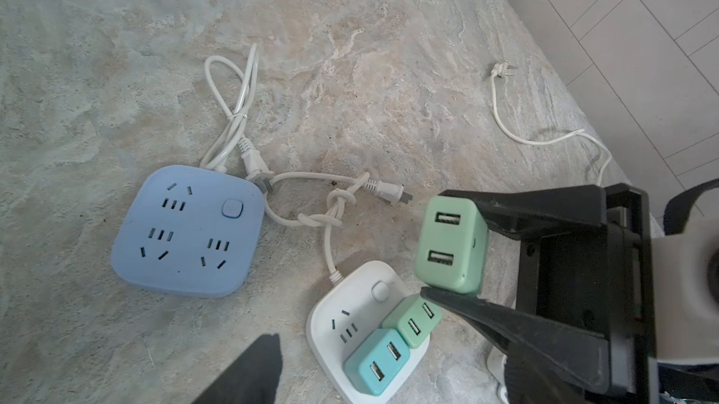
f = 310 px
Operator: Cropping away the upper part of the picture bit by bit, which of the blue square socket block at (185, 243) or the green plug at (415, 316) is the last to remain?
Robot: The green plug
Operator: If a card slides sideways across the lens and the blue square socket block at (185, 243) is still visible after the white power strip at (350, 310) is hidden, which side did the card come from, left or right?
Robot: Right
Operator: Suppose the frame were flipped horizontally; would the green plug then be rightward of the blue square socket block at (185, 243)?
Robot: No
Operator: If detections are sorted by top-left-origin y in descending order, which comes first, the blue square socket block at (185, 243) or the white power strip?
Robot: The white power strip
